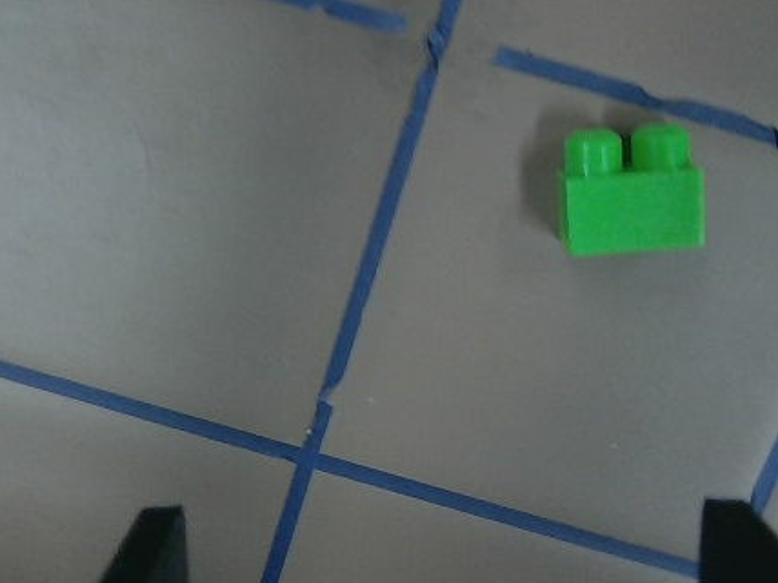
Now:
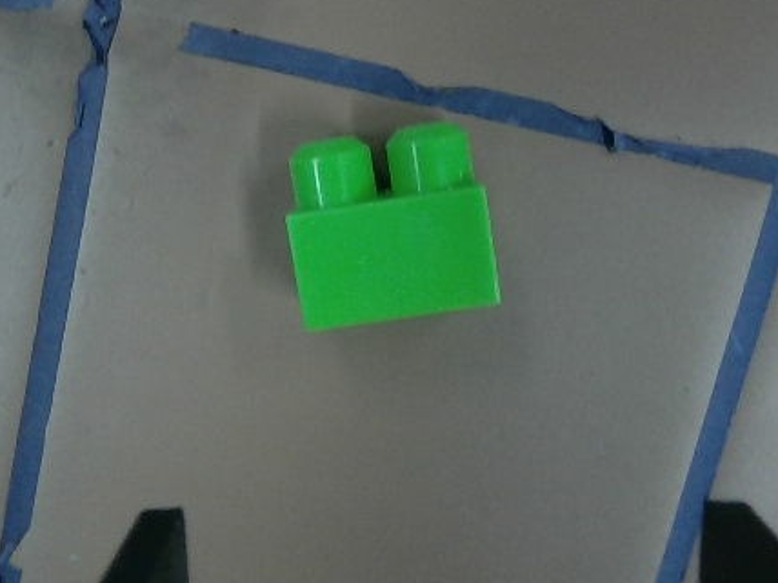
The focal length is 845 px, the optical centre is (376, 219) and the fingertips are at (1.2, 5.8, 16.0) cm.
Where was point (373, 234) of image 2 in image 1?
[623, 195]
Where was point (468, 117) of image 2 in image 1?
[683, 119]
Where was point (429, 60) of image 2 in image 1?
[661, 80]
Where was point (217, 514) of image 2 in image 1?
[475, 377]
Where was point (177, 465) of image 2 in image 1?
[451, 341]
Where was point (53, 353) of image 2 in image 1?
[376, 257]
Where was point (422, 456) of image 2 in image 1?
[623, 346]
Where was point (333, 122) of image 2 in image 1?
[589, 117]
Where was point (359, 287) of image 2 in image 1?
[610, 229]
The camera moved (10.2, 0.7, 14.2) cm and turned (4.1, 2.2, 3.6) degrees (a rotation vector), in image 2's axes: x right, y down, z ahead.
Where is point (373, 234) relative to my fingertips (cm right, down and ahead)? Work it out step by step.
Same point in image 1: (623, 195)
Lens distortion: small
Without the rotation = (623, 195) rotated by (-4.1, -2.2, -3.6) degrees = (588, 241)
Disparity in x = 588 - 373 = 215 px
Pixels from centre = 588 - 376 = 212 px
Depth = (focal length × move right - pixels from centre × move ahead) / disparity = (845 × 10.2 - 212 × 14.2) / 215 = (8619 - 3010.4) / 215 = 5608.6 / 215 = 26.1 cm
Right of the camera = (x - centre x) × depth / focal length = (373 - 376) × 26.1 / 845 = -0.1 cm
Down from the camera = (y - centre y) × depth / focal length = (234 - 219) × 26.1 / 845 = 0.5 cm
From the fingertips = (right, down, depth) - fingertips = (-0.1, 0.5, 26.1) - (1.2, 5.8, 16.0) = (-1.3, -5.3, 10.1) cm
Between the fingers? no
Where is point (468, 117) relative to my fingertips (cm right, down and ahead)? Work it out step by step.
Same point in image 1: (683, 119)
Lens distortion: small
Without the rotation = (683, 119) rotated by (-4.1, -2.2, -3.6) degrees = (640, 163)
Disparity in x = 640 - 468 = 172 px
Pixels from centre = 640 - 376 = 264 px
Depth = (focal length × move right - pixels from centre × move ahead) / disparity = (845 × 10.2 - 264 × 14.2) / 172 = (8619 - 3748.8) / 172 = 4870.2 / 172 = 28.3 cm
Right of the camera = (x - centre x) × depth / focal length = (468 - 376) × 28.3 / 845 = 3.1 cm
Down from the camera = (y - centre y) × depth / focal length = (117 - 219) × 28.3 / 845 = -3.4 cm
From the fingertips = (right, down, depth) - fingertips = (3.1, -3.4, 28.3) - (1.2, 5.8, 16.0) = (1.9, -9.2, 12.3) cm
Between the fingers? no
